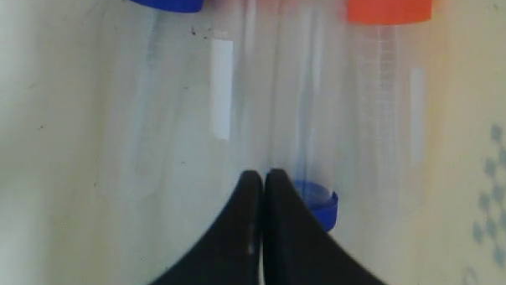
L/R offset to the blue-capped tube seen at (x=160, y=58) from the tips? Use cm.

left 5.0 cm

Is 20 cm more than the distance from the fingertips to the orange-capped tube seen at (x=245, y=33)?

yes

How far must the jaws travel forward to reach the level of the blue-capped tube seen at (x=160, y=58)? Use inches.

3.6 in

